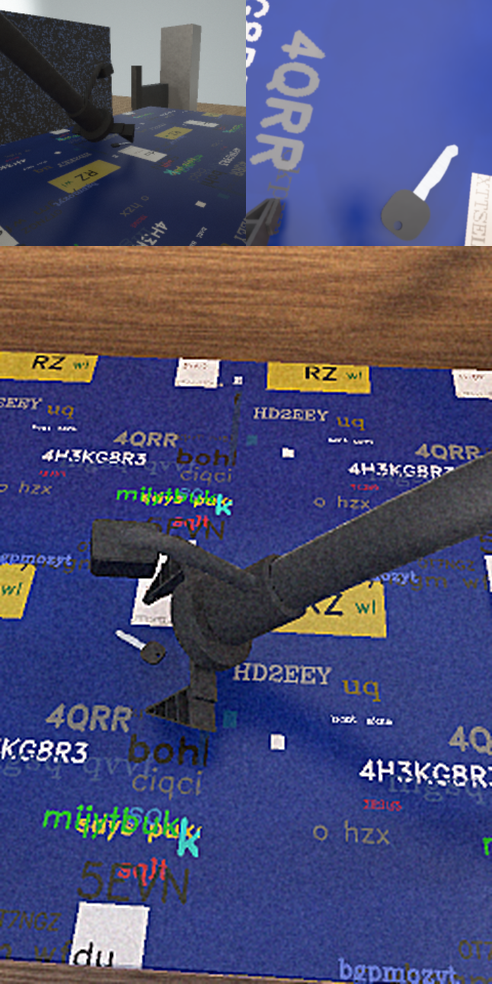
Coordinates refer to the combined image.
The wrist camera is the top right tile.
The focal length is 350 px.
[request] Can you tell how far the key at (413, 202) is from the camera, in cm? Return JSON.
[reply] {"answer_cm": 16.0}
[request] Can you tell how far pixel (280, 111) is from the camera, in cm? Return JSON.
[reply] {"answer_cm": 17.3}
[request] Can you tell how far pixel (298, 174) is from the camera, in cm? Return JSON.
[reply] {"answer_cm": 16.5}
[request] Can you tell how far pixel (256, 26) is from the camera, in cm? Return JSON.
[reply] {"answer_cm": 18.3}
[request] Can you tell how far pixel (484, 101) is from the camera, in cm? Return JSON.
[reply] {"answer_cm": 17.7}
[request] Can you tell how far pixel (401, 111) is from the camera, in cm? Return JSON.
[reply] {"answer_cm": 17.5}
